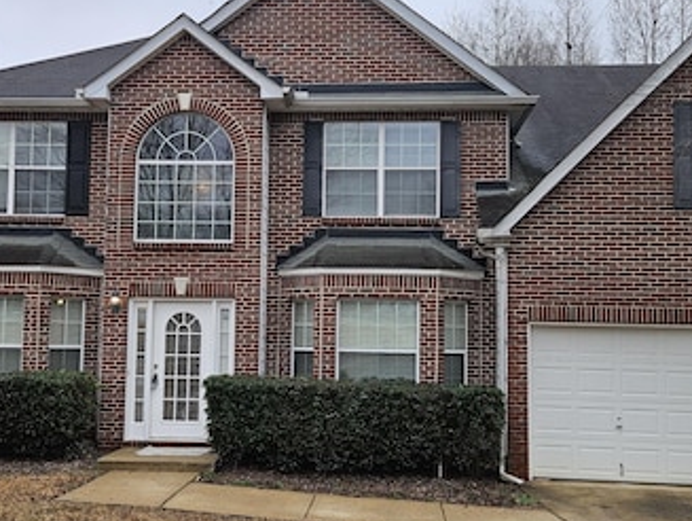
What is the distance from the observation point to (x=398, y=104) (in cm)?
1179

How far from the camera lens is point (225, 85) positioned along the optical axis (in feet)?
37.7

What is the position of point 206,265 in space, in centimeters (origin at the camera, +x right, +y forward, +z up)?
(-218, 1131, -8)

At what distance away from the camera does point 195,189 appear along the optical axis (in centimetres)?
1147

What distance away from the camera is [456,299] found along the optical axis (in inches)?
438

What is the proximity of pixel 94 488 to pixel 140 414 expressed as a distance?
7.91 feet

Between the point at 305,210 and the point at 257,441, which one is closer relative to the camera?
the point at 257,441

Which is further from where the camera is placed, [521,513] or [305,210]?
[305,210]

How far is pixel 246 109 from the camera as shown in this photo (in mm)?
11474

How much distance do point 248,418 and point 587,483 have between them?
4.55 m

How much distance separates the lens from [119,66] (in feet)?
37.3

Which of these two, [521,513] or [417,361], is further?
[417,361]

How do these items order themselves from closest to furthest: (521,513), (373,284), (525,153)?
1. (521,513)
2. (373,284)
3. (525,153)

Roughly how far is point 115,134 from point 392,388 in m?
5.89

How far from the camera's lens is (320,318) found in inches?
424

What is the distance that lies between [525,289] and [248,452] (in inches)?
171

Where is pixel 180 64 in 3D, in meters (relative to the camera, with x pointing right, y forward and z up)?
(-2.61, 11.51, 3.07)

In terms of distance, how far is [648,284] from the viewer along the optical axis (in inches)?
394

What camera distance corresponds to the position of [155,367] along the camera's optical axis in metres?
11.2

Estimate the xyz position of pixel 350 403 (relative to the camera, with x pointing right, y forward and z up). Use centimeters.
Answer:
(5, 948, -185)

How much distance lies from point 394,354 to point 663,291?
3.76m

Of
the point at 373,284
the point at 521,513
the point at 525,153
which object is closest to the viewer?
the point at 521,513

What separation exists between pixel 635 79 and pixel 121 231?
34.3 feet
